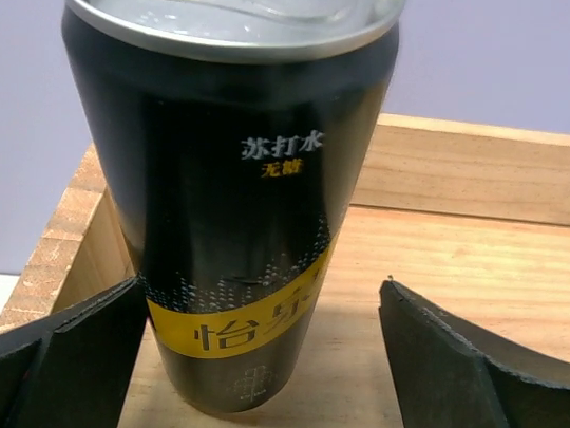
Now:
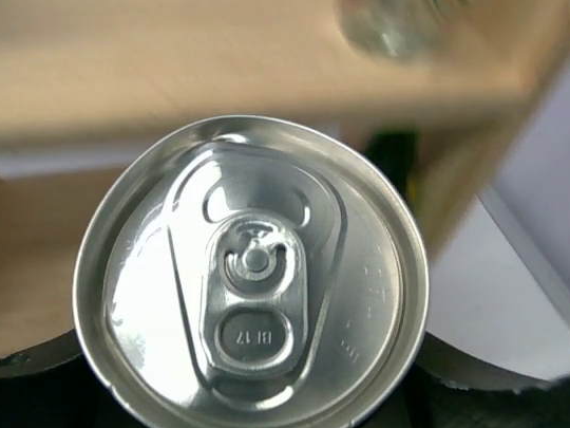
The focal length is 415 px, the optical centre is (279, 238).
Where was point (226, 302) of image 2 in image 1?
moved
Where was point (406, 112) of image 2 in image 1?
out of view
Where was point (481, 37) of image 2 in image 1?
out of view
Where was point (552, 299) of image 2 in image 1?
out of view
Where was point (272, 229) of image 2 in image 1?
out of view
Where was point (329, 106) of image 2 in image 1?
out of view
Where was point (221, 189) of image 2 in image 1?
out of view
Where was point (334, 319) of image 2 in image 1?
moved
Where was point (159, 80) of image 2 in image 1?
out of view
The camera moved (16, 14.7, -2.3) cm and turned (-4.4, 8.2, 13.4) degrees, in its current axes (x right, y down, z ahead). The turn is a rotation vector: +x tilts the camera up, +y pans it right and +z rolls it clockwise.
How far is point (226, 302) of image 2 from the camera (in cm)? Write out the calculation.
In image 1: it moved, so can't triangulate
Depth by eye ≈ 8.7 cm
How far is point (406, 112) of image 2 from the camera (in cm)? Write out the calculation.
In image 1: out of view, so can't triangulate
Depth by eye ≈ 20.2 cm
